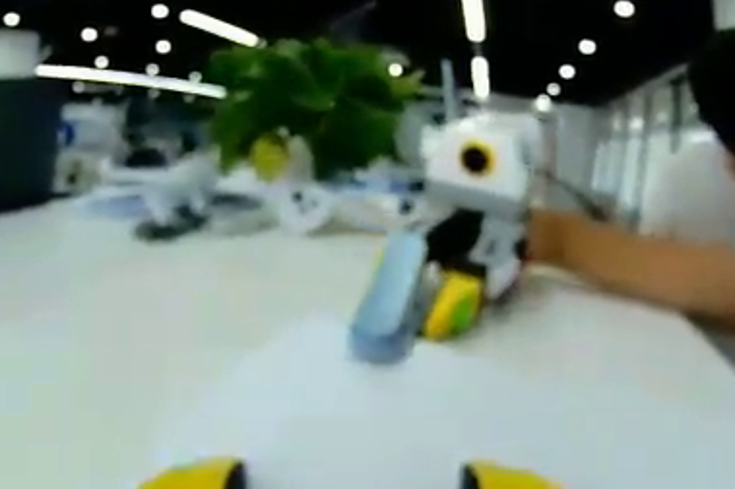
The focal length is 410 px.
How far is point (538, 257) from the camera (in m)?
0.38
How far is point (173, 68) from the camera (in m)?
4.72
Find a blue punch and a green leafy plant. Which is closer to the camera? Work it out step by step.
Blue punch: at (383, 326), depth ≈ 18.9 cm
Green leafy plant: at (322, 94), depth ≈ 45.6 cm
Comparison: 18.9 < 45.6
Closer to the camera: blue punch
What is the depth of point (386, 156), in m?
0.56
